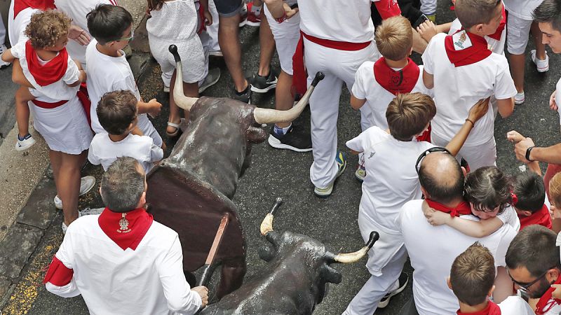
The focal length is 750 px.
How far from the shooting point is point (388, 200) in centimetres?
448

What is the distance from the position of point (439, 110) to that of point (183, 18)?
2145 mm

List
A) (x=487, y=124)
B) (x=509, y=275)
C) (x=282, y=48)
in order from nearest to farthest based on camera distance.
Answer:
1. (x=509, y=275)
2. (x=487, y=124)
3. (x=282, y=48)

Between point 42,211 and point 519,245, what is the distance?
405cm

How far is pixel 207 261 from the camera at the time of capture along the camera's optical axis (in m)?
3.80

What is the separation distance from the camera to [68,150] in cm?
566

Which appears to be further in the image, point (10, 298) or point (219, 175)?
point (10, 298)

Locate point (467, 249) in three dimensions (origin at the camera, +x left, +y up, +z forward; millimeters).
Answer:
(-885, -436, 3527)

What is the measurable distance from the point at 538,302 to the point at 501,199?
530 mm

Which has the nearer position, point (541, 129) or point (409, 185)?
point (409, 185)

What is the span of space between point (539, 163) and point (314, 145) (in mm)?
1795

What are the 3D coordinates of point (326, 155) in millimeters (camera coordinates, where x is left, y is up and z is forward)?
(-356, 19, 5770)

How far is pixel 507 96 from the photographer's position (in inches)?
179

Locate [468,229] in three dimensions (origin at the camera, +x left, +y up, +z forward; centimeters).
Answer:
(-96, -37, 380)

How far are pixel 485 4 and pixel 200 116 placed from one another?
1788 mm

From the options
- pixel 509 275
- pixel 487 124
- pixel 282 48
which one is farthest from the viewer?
pixel 282 48

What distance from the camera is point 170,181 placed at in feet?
12.4

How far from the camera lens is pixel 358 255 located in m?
3.73

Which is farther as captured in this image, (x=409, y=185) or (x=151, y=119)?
(x=151, y=119)

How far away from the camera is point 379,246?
465 centimetres

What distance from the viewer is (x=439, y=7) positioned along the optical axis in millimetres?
7250

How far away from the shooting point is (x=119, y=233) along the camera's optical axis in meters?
3.64

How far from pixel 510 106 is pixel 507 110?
0.03m
